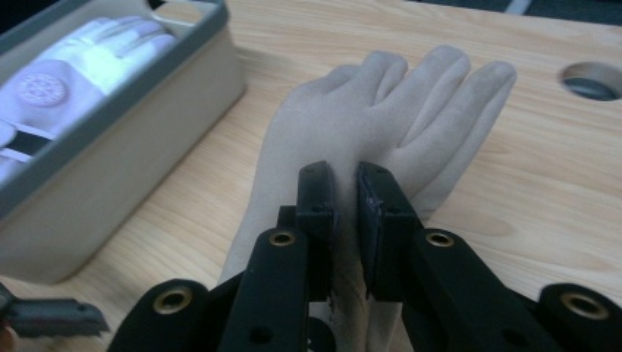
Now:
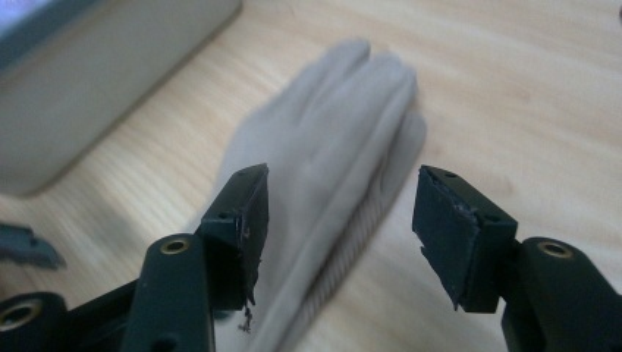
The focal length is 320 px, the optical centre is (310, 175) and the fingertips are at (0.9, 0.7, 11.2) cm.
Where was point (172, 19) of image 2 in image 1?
[192, 105]
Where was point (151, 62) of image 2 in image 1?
[174, 143]
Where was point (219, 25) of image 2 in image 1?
[230, 105]
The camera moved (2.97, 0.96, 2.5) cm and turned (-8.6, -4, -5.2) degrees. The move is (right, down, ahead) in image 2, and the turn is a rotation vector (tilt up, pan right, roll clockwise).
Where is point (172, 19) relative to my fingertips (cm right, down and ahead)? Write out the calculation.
Match in image 1: (192, 105)
Lens distortion: small
Without the rotation = (192, 105) rotated by (8.6, 4, 5.2) degrees = (221, 45)
Parallax in x = 221 − 172 = 49 px
Pixels from centre = 221 − 310 = -89 px
Depth = (focal length × move right − pixels from centre × move ahead) / parallax = (320 × 2.97 − (-89) × 2.5) / 49 = (950.4 − (-222.5)) / 49 = 1172.9 / 49 = 23.9 cm
Right of the camera ≈ -10.4 cm
Down from the camera ≈ -11.8 cm
Offset = (right, down, depth) − fingertips = (-10.4, -11.8, 23.9) − (0.9, 0.7, 11.2) = (-11.3, -12.5, 12.7) cm
Would the fingertips close on that exact spot? no
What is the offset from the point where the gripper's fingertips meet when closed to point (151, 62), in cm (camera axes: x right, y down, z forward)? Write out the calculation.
Match in image 1: (174, 143)
Lens distortion: small
Without the rotation = (174, 143) rotated by (8.6, 4, 5.2) degrees = (202, 84)
Parallax in x = 202 − 151 = 51 px
Pixels from centre = 202 − 310 = -108 px
Depth = (focal length × move right − pixels from centre × move ahead) / parallax = (320 × 2.97 − (-108) × 2.5) / 51 = (950.4 − (-270)) / 51 = 1220.4 / 51 = 23.9 cm
Right of the camera = (x − centre x) × depth / focal length = (151 − 310) × 23.9 / 320 = -11.9 cm
Down from the camera = (y − centre y) × depth / focal length = (62 − 175) × 23.9 / 320 = -8.4 cm
Offset = (right, down, depth) − fingertips = (-11.9, -8.4, 23.9) − (0.9, 0.7, 11.2) = (-12.8, -9.1, 12.7) cm
Would the fingertips close on that exact spot? no
